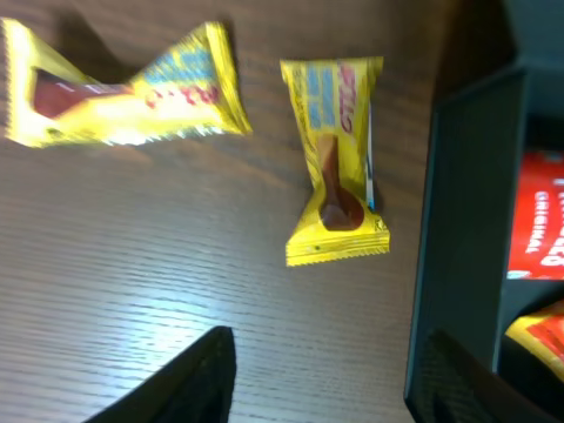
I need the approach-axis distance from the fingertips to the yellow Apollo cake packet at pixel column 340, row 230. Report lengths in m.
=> 0.096
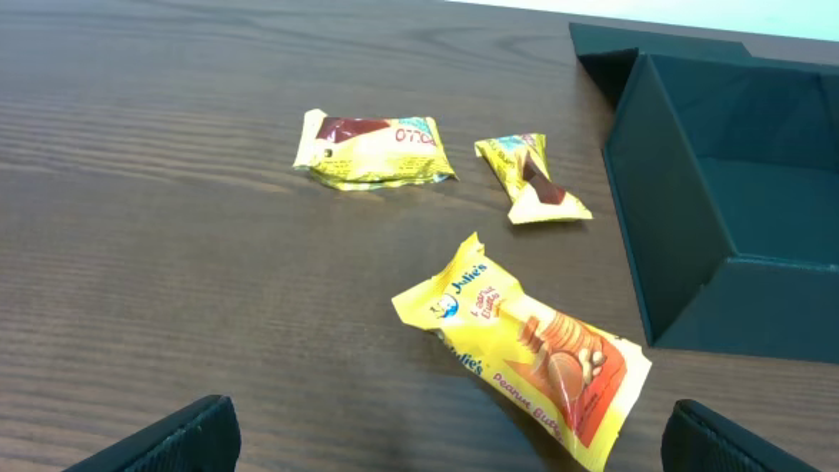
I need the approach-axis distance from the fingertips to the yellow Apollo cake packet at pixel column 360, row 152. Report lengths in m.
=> 0.227
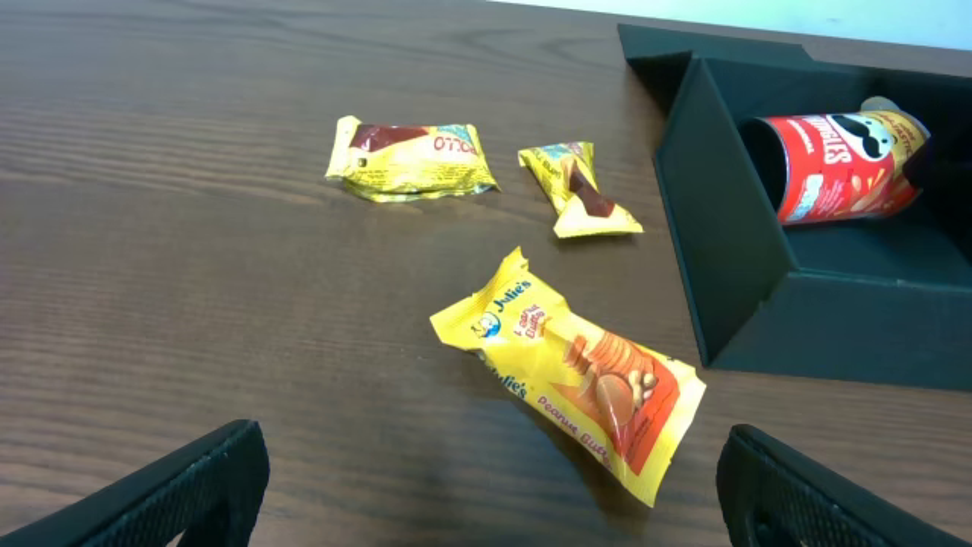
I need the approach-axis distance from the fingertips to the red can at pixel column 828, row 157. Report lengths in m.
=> 0.202
